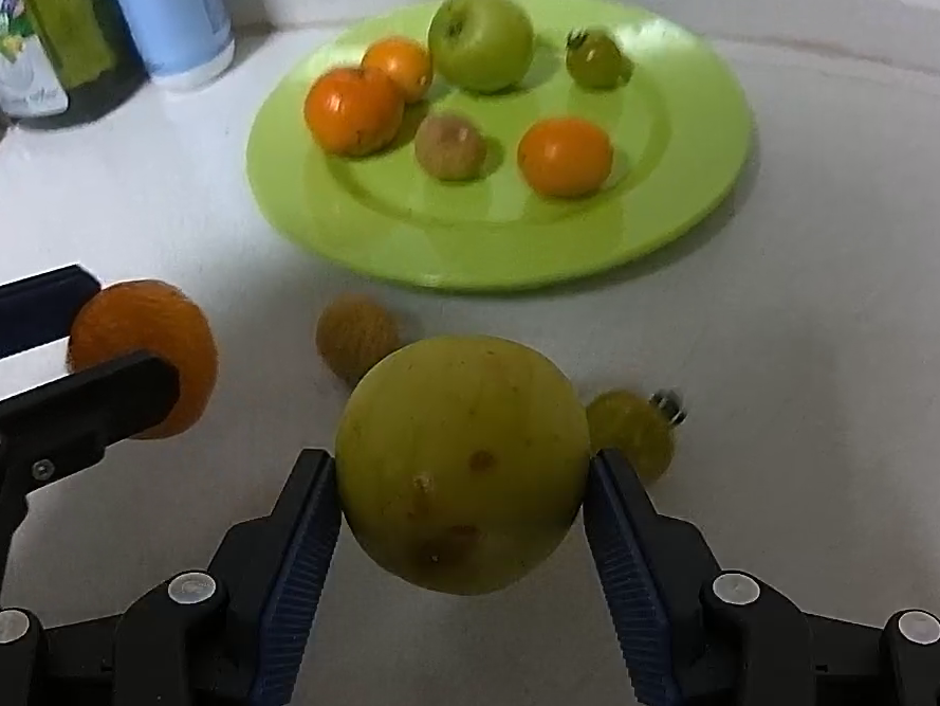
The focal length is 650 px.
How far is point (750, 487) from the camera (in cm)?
16.9
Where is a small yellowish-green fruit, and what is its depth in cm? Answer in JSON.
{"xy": [633, 429], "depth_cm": 16.3}
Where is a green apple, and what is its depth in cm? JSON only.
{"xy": [482, 42], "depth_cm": 27.5}
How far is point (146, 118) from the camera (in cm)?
35.1
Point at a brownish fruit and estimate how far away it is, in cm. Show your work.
Pixel: (450, 145)
Edges: (417, 131), (486, 165)
Apparent size = sqrt((486 - 417)^2 + (165 - 131)^2) = 77 px
True size ≈ 3.0 cm
Distance from the camera = focal length * true size / apparent size = 650 * 3.0 / 77 = 25.3 cm
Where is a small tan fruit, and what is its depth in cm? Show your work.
Pixel: (355, 336)
Edges: (322, 361), (386, 307)
Apparent size = sqrt((386 - 322)^2 + (361 - 307)^2) = 84 px
True size ≈ 2.7 cm
Distance from the camera = focal length * true size / apparent size = 650 * 2.7 / 84 = 20.9 cm
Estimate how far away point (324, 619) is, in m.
0.159
